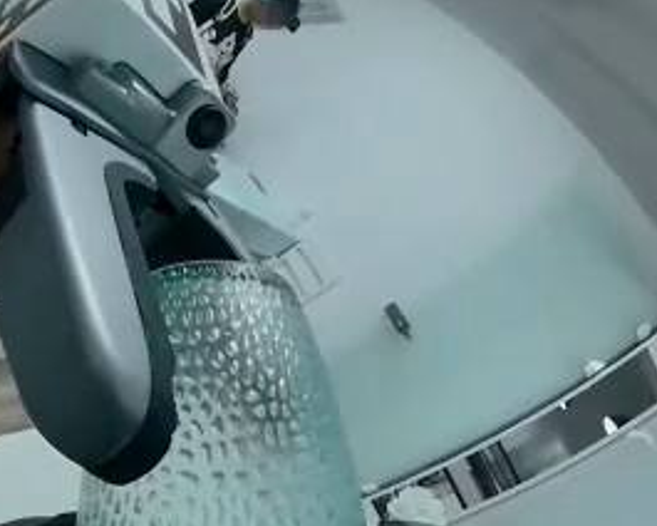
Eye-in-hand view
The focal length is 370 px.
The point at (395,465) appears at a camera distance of 7 ft.
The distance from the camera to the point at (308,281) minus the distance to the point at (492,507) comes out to 4 ft.
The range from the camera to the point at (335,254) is 8 ft.
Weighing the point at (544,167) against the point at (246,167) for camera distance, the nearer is the point at (544,167).
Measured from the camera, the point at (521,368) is 6 ft away.
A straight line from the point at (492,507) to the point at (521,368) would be 3 ft long.
